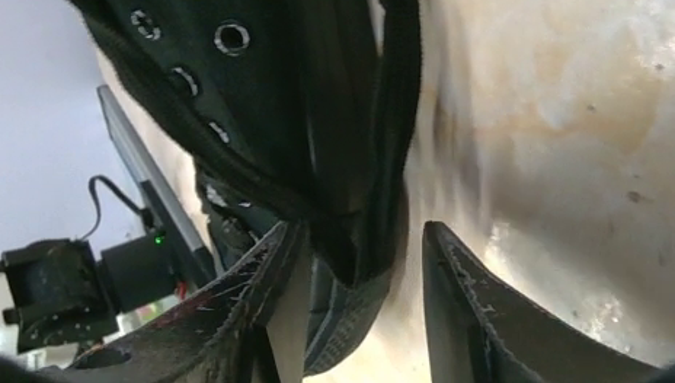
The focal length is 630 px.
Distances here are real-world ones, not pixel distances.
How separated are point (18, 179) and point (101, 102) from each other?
0.478ft

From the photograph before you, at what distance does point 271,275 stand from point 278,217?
0.201 feet

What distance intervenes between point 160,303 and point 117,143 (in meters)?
0.278

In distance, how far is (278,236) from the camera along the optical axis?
0.131 m

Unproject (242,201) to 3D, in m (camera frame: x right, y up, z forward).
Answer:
(-0.025, -0.003, 0.172)

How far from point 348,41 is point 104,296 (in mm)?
478

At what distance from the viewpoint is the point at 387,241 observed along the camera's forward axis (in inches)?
7.00

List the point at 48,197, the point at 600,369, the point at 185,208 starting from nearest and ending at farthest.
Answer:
the point at 600,369 → the point at 185,208 → the point at 48,197

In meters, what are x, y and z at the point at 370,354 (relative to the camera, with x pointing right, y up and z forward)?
(0.014, -0.065, 0.256)

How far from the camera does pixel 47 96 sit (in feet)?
2.594

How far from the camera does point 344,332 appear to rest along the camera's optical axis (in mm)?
193

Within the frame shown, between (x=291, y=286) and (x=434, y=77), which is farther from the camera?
(x=434, y=77)

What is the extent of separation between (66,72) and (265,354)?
77.9 cm

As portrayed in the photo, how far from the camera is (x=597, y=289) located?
0.405ft

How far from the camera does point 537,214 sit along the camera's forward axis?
0.432ft

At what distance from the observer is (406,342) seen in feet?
0.722

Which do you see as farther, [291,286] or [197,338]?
[291,286]

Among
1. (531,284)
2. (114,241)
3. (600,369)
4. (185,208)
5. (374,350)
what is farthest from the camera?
(114,241)

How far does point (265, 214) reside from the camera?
0.169 meters

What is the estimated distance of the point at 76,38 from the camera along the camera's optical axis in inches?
30.22

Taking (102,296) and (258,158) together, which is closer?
(258,158)

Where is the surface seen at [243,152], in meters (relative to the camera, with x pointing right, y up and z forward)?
(-0.023, 0.010, 0.159)

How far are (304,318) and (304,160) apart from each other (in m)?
0.039
